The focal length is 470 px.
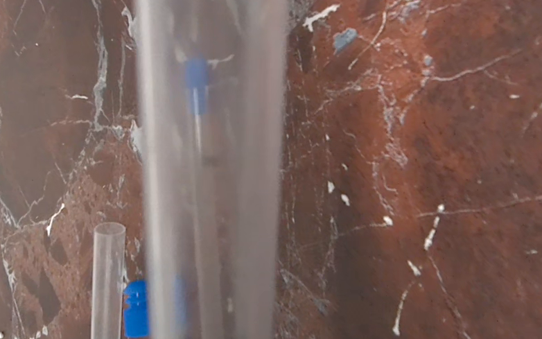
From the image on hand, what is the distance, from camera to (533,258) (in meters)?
0.138

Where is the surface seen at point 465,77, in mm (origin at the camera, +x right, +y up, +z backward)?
(54, 25, -137)

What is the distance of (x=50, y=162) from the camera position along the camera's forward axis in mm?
258

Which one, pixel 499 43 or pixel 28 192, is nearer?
pixel 499 43

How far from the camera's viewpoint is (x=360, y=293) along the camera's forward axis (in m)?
0.167

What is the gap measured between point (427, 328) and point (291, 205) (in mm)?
54

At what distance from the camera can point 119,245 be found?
0.229 metres

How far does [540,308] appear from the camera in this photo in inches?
5.50

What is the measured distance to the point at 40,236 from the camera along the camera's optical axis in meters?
0.275

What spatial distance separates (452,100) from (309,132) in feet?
0.153

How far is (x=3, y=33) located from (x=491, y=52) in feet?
0.883

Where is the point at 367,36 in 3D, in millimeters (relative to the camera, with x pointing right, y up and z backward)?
(30, 40, -148)

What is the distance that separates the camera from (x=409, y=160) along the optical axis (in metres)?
0.149

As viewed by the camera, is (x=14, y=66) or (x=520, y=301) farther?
(x=14, y=66)

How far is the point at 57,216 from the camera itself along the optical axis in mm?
262

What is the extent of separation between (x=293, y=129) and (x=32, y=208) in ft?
0.625

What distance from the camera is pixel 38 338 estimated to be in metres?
0.292

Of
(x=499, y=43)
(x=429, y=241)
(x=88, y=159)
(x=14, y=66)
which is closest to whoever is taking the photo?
(x=499, y=43)

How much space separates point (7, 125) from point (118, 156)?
110 mm

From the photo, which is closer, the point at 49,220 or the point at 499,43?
the point at 499,43

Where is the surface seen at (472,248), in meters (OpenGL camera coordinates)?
(0.056, -0.020, -0.145)

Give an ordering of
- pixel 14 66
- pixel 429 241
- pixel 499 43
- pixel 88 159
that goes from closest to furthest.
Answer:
pixel 499 43 < pixel 429 241 < pixel 88 159 < pixel 14 66

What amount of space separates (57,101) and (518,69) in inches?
8.58
